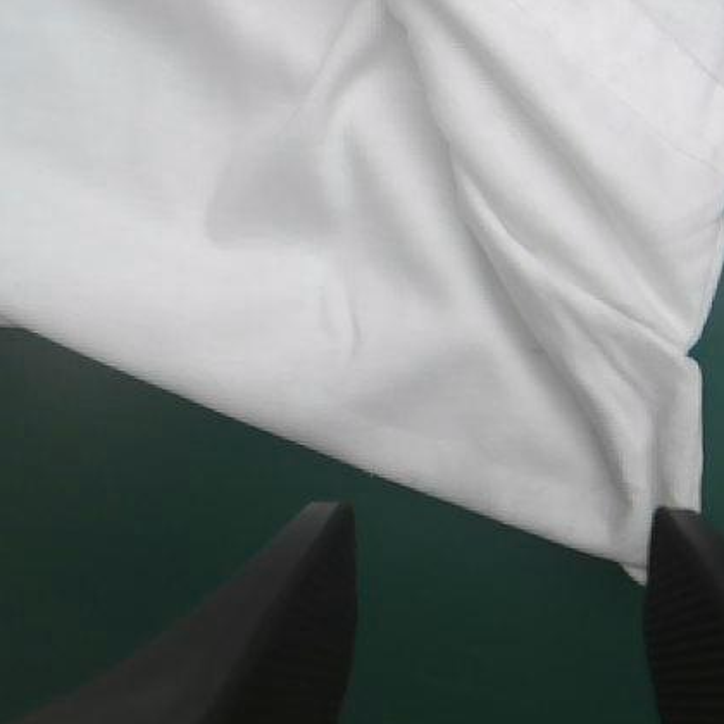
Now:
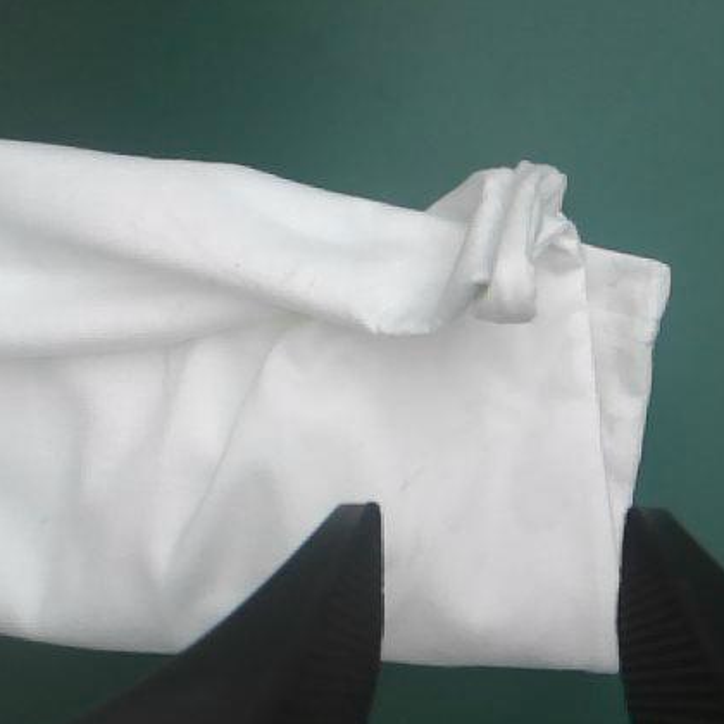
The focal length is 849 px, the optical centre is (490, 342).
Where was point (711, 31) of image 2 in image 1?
out of view
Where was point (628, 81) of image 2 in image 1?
out of view
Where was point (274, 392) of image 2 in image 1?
out of view
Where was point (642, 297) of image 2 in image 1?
out of view
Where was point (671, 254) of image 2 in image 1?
out of view
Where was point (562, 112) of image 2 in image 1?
out of view
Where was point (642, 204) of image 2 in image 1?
out of view
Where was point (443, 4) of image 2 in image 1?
out of view
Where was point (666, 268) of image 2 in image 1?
out of view
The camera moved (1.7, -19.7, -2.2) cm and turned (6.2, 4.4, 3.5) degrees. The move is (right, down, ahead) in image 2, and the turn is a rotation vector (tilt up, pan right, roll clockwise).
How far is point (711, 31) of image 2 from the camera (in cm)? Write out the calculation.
Match in image 1: out of view, so can't triangulate
Estimated depth ≈ 25.3 cm
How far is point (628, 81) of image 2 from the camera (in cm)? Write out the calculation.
Match in image 1: out of view, so can't triangulate
Estimated depth ≈ 25.5 cm
